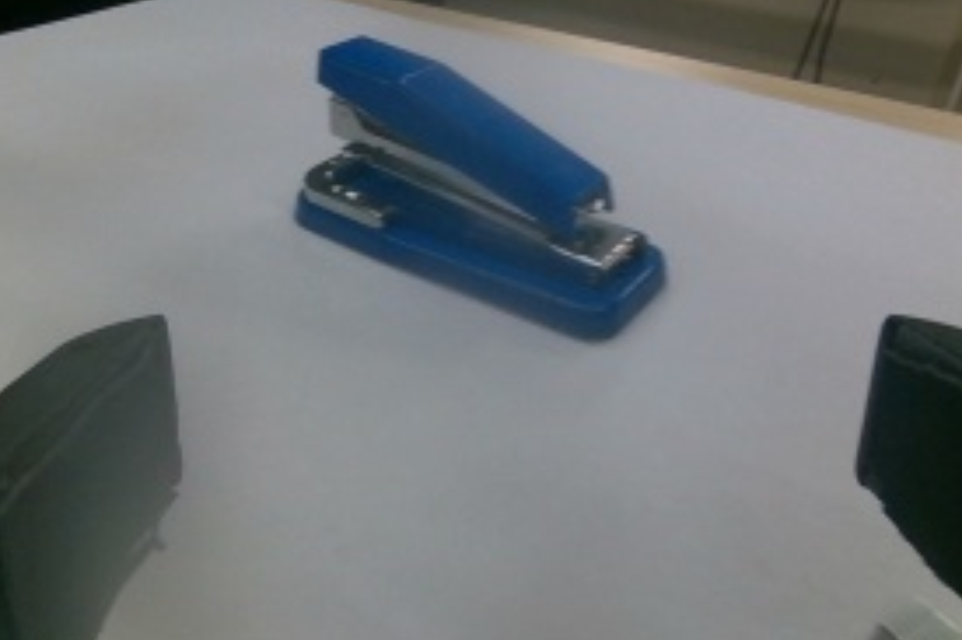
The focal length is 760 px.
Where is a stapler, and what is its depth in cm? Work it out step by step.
Position in the image: (449, 194)
Opposite edges: (332, 130), (663, 262)
Span in pixels = √((663 − 332)² + (262 − 130)²) = 356 px
Physical span ≈ 12.8 cm
Depth = focal length × physical span / span in pixels = 760 × 12.8 / 356 = 27.3 cm
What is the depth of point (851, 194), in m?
0.301
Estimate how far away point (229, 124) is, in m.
0.364
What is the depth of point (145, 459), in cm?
8.5
